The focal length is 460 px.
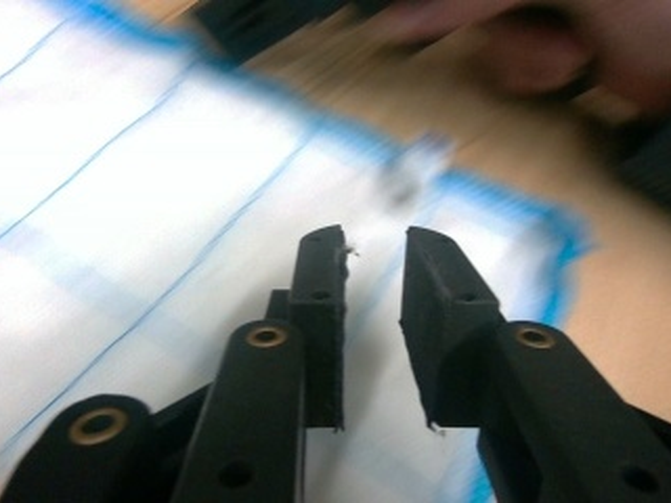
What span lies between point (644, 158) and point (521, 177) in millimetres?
40

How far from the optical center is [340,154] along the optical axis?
0.164 m

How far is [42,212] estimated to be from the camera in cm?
13.3

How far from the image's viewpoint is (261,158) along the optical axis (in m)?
0.157

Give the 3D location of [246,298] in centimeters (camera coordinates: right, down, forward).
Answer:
(-2.6, 1.4, 13.0)

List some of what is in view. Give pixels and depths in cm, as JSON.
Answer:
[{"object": "white cloth", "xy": [97, 210], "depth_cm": 13.7}]

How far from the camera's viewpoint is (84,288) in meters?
0.124

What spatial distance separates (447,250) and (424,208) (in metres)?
0.070

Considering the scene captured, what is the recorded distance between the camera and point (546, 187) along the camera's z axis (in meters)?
0.173

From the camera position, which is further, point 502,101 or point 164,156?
point 502,101

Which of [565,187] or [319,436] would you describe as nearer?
[319,436]

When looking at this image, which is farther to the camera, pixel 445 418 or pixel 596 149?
pixel 596 149

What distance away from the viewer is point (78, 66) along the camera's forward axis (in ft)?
0.540

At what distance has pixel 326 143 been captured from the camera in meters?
0.166

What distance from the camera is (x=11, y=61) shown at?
16.0 cm

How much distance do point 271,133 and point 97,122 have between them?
0.193 feet

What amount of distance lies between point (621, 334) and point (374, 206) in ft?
0.295

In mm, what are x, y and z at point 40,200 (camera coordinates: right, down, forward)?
(-89, -15, 135)
